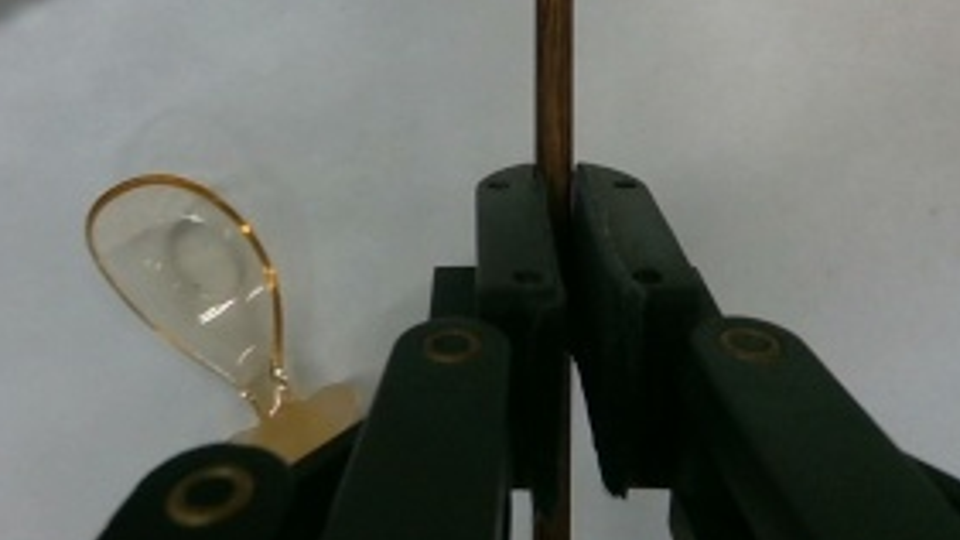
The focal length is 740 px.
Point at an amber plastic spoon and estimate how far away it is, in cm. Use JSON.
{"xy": [189, 278], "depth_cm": 14.1}
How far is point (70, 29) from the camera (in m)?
0.14
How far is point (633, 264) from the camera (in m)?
0.07
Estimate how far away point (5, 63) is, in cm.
13.8
